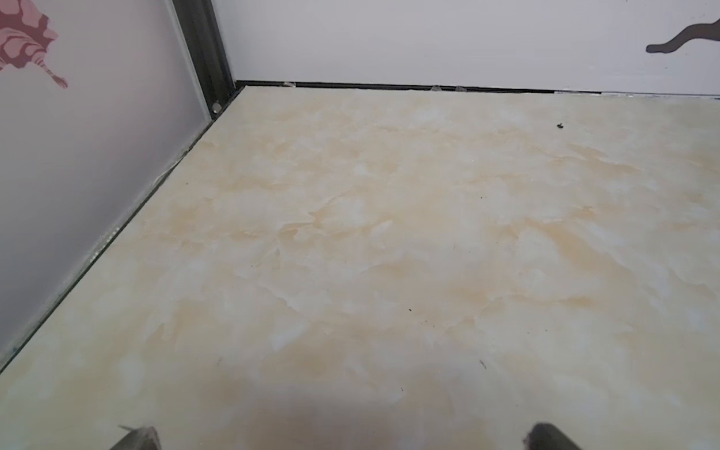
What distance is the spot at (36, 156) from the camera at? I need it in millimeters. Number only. 278
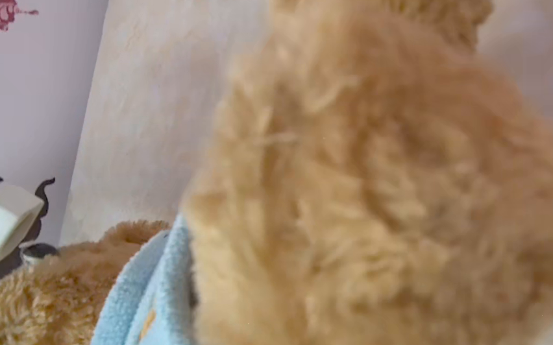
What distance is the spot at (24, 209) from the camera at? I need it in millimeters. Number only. 242
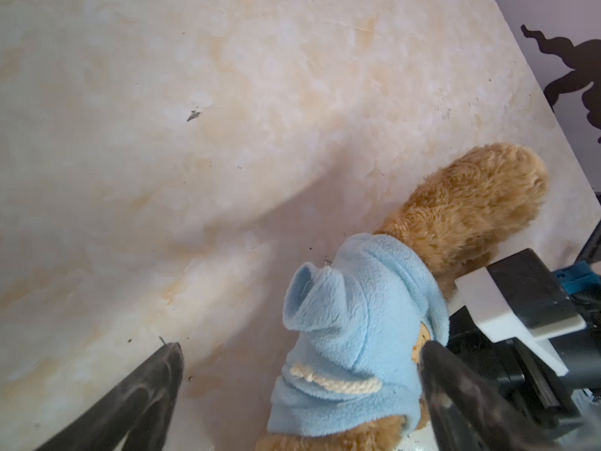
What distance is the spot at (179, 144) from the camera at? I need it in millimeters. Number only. 217
